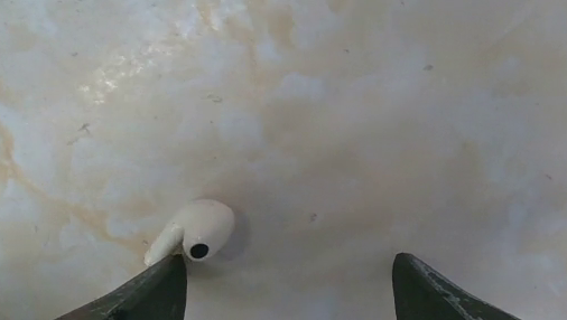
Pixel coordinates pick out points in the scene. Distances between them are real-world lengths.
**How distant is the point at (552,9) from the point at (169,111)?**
That's roughly 10.9cm.

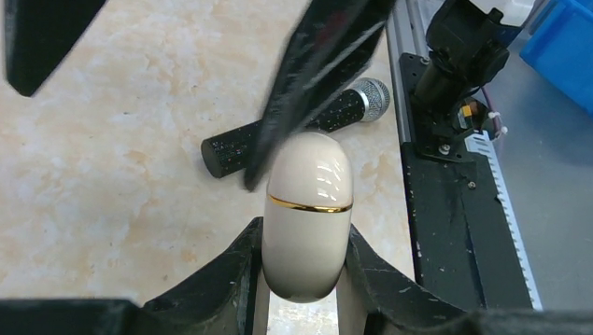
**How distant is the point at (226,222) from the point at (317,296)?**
That's roughly 27.1cm.

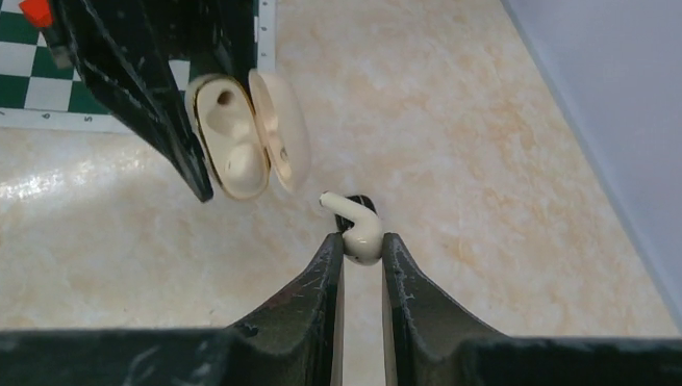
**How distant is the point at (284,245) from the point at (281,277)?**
That's roughly 3.3cm.

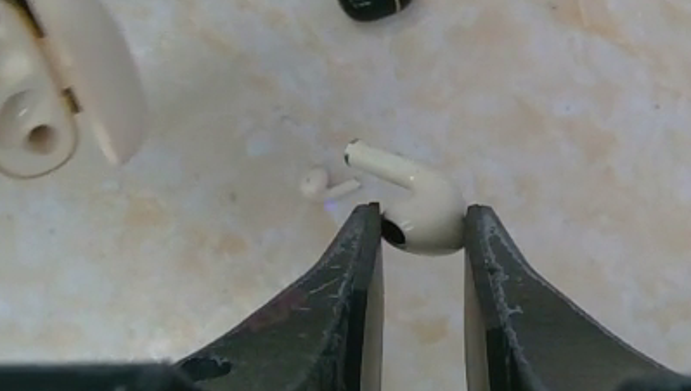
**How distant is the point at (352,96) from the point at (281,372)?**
That's roughly 35.5cm.

